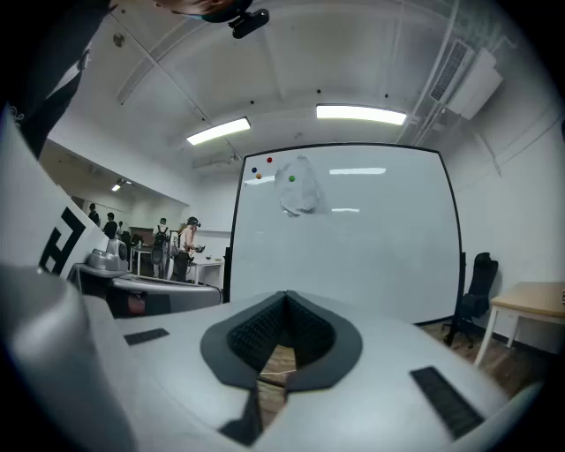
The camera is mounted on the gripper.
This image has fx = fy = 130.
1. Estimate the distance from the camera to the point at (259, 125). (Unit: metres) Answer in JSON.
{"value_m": 2.21}
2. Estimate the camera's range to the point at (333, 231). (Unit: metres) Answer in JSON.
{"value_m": 0.57}
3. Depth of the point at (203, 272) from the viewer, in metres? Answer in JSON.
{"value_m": 3.23}
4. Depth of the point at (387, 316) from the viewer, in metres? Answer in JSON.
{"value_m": 0.43}
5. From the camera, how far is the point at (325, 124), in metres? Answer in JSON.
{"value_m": 2.09}
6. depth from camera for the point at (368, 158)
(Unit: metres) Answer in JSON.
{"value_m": 0.57}
